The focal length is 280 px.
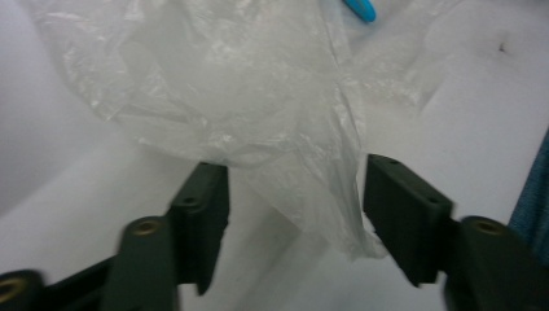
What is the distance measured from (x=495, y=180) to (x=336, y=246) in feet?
0.337

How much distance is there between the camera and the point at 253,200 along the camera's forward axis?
0.139 m

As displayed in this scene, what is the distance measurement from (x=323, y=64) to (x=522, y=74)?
14.1 centimetres

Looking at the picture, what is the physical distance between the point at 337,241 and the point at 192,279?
0.234 feet

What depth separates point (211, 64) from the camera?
176 millimetres

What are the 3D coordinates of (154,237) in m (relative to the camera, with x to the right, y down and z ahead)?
(-0.027, 0.019, 0.064)

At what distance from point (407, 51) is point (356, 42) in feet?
0.118

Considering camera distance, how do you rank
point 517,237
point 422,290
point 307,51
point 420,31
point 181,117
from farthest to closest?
1. point 420,31
2. point 307,51
3. point 181,117
4. point 422,290
5. point 517,237

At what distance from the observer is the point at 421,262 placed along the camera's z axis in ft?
0.237

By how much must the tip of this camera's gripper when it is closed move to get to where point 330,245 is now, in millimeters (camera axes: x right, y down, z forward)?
(16, 33, 15)

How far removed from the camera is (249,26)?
18.9 cm

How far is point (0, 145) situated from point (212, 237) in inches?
6.03

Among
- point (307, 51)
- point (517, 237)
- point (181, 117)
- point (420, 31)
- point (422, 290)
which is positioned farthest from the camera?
point (420, 31)

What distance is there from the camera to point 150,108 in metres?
0.164

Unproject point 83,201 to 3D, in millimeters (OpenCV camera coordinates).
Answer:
(-96, 23, 140)

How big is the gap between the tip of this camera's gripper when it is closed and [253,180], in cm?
3.3

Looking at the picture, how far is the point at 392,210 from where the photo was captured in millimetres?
84

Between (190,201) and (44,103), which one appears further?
(44,103)

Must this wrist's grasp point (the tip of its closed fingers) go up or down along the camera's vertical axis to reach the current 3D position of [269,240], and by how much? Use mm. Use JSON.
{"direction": "down", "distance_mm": 33}

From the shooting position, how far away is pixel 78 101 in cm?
16.6

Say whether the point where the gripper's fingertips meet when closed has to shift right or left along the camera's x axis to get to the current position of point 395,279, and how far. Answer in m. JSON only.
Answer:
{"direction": "right", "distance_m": 0.047}

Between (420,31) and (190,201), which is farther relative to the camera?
(420,31)

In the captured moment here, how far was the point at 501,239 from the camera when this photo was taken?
6.1 centimetres

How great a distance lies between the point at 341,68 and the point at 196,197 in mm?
143

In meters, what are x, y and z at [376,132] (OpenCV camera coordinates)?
(0.060, -0.014, 0.166)

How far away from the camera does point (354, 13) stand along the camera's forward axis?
0.687 feet

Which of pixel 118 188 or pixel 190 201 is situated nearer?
pixel 190 201
